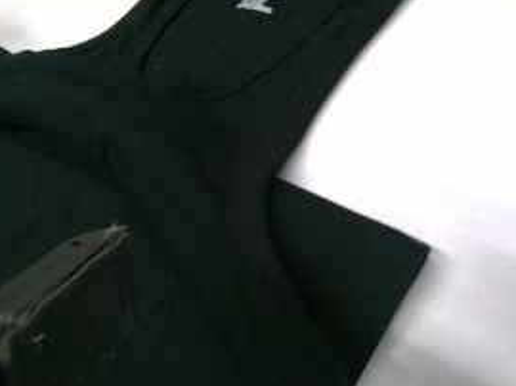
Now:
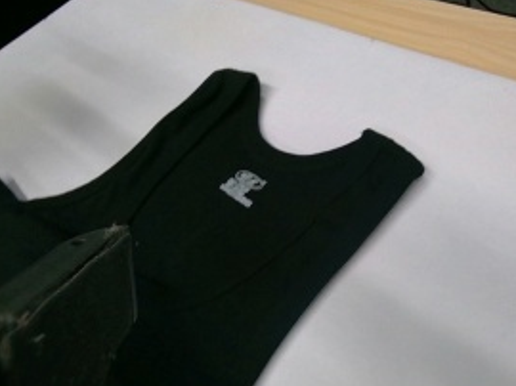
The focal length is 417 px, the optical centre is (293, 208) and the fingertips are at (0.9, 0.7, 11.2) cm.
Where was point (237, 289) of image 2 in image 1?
[268, 74]
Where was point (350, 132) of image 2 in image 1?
out of view
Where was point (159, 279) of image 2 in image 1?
[187, 85]
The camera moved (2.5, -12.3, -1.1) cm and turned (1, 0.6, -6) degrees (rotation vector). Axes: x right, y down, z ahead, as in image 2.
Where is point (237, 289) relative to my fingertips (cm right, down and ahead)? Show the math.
In image 1: (268, 74)
Lens distortion: small
Without the rotation = (268, 74) rotated by (-1, -0.6, 6) degrees = (277, 80)
Shift in y = 80 - 289 = -209 px
Pixels from centre = 80 - 208 = -128 px
Depth = (focal length * move down - pixels from centre * move ahead) / shift = (417 * (-12.3) - (-128) * (-1.1)) / (-209) = (-5129.1 - 140.8) / (-209) = -5269.9 / (-209) = 25.2 cm
Right of the camera = (x - centre x) * depth / focal length = (237 - 293) * 25.2 / 417 = -3.4 cm
Down from the camera = (y - centre y) * depth / focal length = (289 - 208) * 25.2 / 417 = 4.9 cm
From the fingertips = (right, down, depth) - fingertips = (-3.4, 4.9, 25.2) - (0.9, 0.7, 11.2) = (-4.3, 4.2, 14.0) cm
Between the fingers? no
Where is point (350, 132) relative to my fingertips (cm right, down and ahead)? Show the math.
In image 1: out of view, so can't triangulate
Depth by eye ~ 30.3 cm
Right of the camera = (x - centre x) * depth / focal length = (350 - 293) * 30.3 / 417 = 4.1 cm
Down from the camera = (y - centre y) * depth / focal length = (132 - 208) * 30.3 / 417 = -5.5 cm
From the fingertips = (right, down, depth) - fingertips = (4.1, -5.5, 30.3) - (0.9, 0.7, 11.2) = (3.2, -6.2, 19.1) cm
Between the fingers? no
